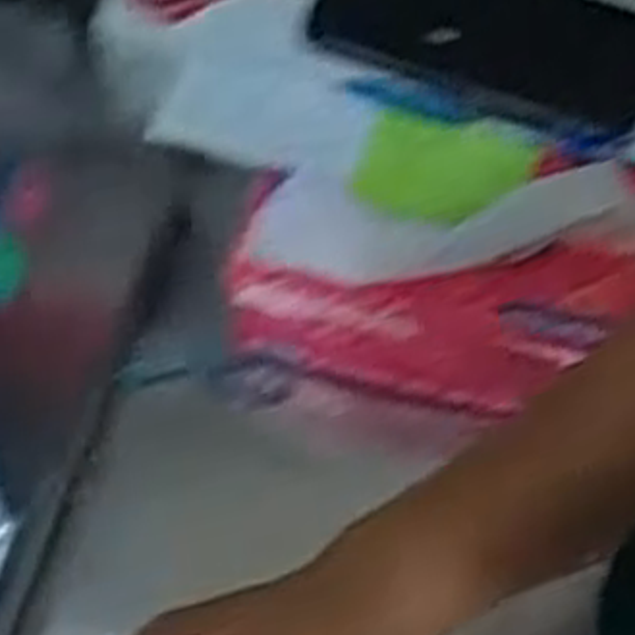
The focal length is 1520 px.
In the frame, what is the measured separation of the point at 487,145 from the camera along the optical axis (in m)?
0.697

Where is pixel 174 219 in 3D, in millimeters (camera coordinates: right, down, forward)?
(-72, -49, 780)

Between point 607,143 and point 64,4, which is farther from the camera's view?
point 64,4

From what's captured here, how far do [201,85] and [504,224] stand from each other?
0.166 metres

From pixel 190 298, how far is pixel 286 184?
0.109 metres

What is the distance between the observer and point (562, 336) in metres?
0.668

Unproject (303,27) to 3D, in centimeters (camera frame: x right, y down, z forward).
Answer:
(-0.6, -13.6, 73.6)

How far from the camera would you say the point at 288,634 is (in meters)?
0.480

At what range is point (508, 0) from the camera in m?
0.738

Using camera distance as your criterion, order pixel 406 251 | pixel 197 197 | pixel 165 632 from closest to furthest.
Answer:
pixel 165 632, pixel 406 251, pixel 197 197

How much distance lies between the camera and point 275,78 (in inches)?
28.36

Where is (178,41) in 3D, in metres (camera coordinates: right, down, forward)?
(-0.065, -0.128, 0.728)

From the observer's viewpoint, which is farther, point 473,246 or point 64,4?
point 64,4

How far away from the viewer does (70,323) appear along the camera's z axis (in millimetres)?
741

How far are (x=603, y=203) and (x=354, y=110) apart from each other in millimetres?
126

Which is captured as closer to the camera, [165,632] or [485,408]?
[165,632]

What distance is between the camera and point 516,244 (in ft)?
2.122

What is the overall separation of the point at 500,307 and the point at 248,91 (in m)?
0.156

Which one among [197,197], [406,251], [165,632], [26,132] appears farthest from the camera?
[197,197]

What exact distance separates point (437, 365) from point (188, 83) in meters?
0.174

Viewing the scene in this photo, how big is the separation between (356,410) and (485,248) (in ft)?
0.467

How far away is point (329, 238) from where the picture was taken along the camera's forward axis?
0.653 metres

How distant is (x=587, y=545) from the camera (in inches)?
19.72
